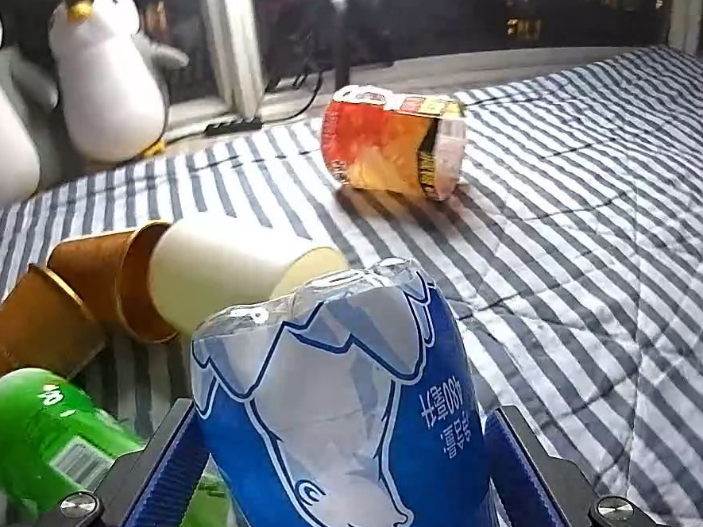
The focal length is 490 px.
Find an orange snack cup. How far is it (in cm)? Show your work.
Pixel: (393, 149)
Edges: (385, 195), (399, 93)
Size in the image = sqrt((399 - 385)^2 + (195 - 93)^2) = 103 px
Real size: about 7.9 cm
Distance from the camera = focal length * real size / size in the image = 490 * 7.9 / 103 = 37.6 cm
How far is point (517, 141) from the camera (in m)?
0.46
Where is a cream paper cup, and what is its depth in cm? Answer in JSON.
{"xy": [234, 276], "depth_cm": 22.4}
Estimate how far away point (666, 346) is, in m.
0.24
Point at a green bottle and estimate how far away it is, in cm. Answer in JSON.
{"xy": [67, 443], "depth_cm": 16.3}
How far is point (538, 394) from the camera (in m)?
0.23
